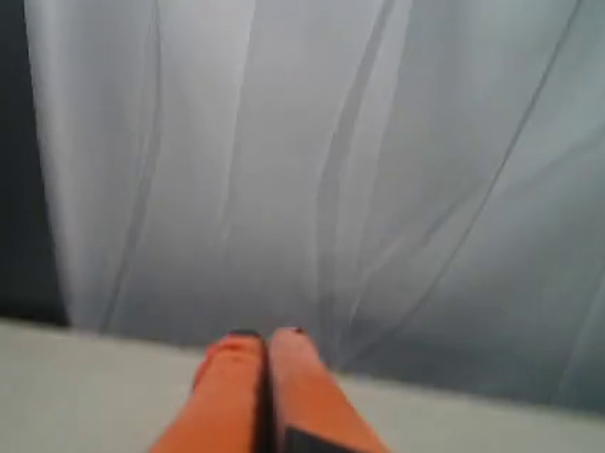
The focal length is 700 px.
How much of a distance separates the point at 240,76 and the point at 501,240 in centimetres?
32.2

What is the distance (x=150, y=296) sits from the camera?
77.3 centimetres

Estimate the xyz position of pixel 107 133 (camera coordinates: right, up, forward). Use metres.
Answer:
(-0.196, 0.094, 0.697)

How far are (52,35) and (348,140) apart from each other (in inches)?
12.12

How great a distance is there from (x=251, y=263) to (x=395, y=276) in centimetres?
15.8

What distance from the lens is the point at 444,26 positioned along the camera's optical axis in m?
0.67

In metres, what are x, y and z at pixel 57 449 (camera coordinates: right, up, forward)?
(-0.189, -0.172, 0.547)

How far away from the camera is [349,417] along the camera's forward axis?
90 millimetres

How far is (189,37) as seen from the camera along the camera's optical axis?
0.67m

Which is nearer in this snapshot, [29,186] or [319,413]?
[319,413]

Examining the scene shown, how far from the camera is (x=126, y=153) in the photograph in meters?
0.71

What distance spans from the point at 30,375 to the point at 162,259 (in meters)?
0.19

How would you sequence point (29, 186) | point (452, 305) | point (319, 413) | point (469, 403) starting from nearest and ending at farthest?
1. point (319, 413)
2. point (469, 403)
3. point (452, 305)
4. point (29, 186)

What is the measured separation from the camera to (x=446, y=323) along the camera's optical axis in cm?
80.3

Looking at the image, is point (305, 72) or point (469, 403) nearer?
point (305, 72)

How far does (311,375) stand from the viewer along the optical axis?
3.91 inches

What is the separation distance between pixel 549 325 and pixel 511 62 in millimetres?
298

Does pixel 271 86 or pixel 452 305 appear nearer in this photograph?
pixel 271 86

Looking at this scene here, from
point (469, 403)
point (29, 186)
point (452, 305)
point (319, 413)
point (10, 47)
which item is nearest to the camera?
point (319, 413)

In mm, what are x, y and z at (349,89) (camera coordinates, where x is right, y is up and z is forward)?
(46, 135, 692)

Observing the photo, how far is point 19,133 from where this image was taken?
964mm

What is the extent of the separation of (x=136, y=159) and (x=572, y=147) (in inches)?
17.21

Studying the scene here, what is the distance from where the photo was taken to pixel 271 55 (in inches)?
26.66
